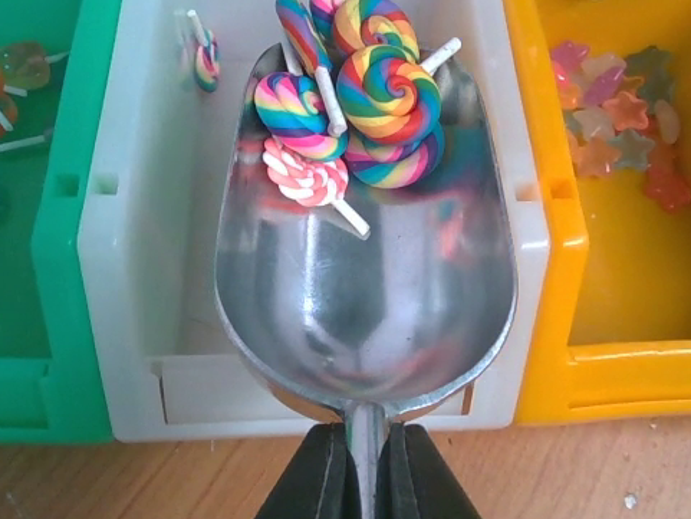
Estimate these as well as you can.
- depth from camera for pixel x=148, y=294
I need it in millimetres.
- 161 mm
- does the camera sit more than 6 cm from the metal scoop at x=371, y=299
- yep
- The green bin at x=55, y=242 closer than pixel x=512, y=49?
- yep
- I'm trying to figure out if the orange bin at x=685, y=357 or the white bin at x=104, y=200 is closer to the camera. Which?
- the white bin
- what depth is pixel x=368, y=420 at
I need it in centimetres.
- 8.4 cm
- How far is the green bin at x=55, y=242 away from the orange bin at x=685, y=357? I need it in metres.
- 0.184 m
